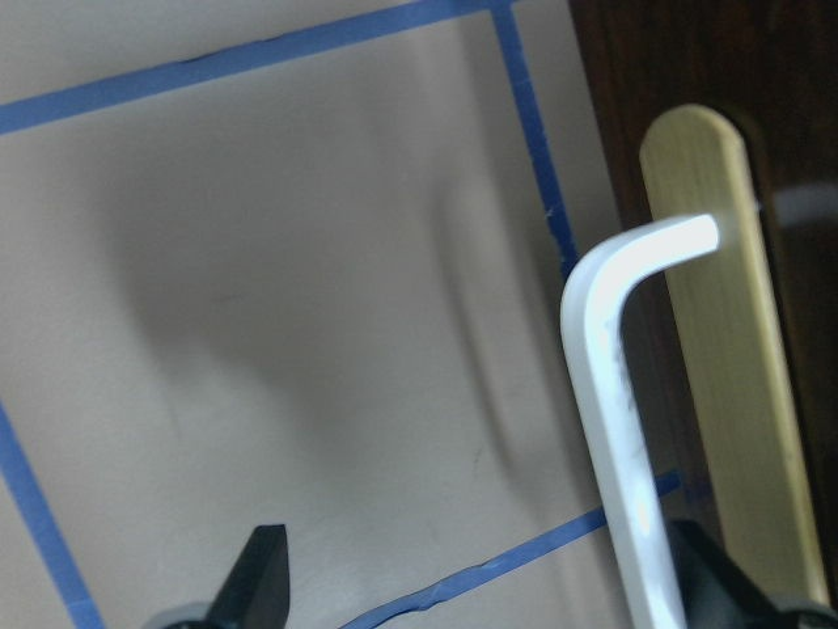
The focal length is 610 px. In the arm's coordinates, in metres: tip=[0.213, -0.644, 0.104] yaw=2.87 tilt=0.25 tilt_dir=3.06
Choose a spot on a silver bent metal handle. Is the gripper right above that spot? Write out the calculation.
Silver bent metal handle: at (600, 282)
Spot straight below the gripper: (390, 432)
Gap right in the picture ≈ 0.036 m
Gap up in the picture ≈ 0.066 m
Picture right, in the arm's axes = (cos(yaw), sin(yaw)) = (cos(2.87), sin(2.87)) = (-0.963, 0.268)
Picture up, in the arm's axes = (-sin(yaw), cos(yaw)) = (-0.268, -0.963)
Move = gap right × picture right + gap up × picture up = 0.036 × (-0.963, 0.268) + 0.066 × (-0.268, -0.963) = (-0.052, -0.054) m
Goal = tip + move = (0.213, -0.644) + (-0.052, -0.054) = (0.161, -0.698) m
Distance to move = √((-0.052)² + (-0.054)²) = 0.075 m
Lined up (within 0.02 m)? 0.075 ≥ 0.02, so no
